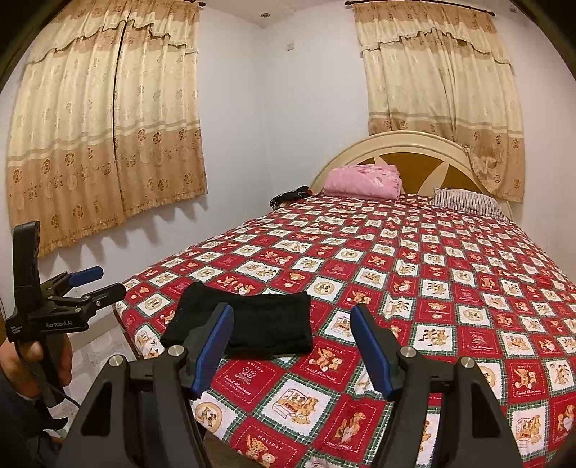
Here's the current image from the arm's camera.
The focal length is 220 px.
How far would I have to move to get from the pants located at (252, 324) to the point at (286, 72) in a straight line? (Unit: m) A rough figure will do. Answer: ~2.44 m
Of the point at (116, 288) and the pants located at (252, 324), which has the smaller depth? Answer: the point at (116, 288)
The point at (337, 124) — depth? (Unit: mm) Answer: ~1781 mm
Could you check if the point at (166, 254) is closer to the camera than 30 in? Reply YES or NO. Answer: NO
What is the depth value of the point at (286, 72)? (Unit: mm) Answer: ~1794 mm
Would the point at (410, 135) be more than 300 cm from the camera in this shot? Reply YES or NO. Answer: NO
